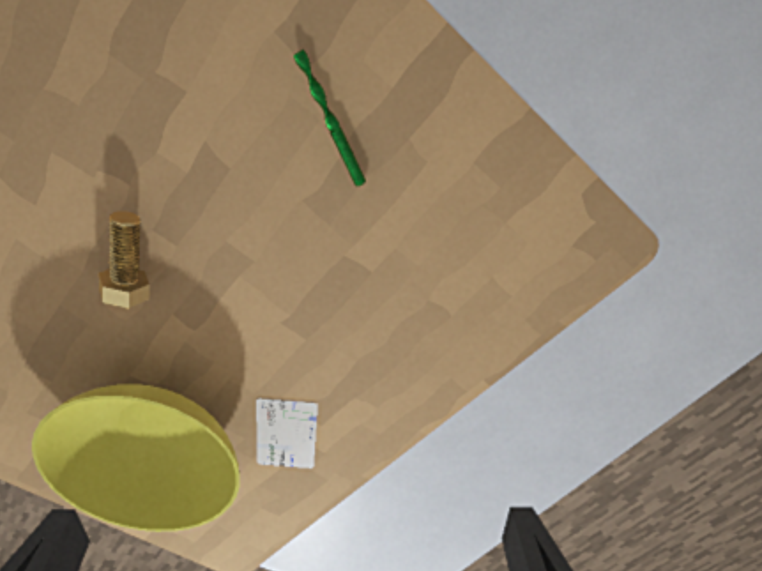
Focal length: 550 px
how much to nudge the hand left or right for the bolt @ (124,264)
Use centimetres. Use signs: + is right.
-14.9
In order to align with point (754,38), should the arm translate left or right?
right
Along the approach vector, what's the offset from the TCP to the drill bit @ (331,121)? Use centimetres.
29.1
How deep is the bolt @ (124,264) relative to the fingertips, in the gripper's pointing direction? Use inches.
10.9
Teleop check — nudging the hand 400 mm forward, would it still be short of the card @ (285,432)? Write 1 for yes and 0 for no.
0
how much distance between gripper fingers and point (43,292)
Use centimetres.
40.4
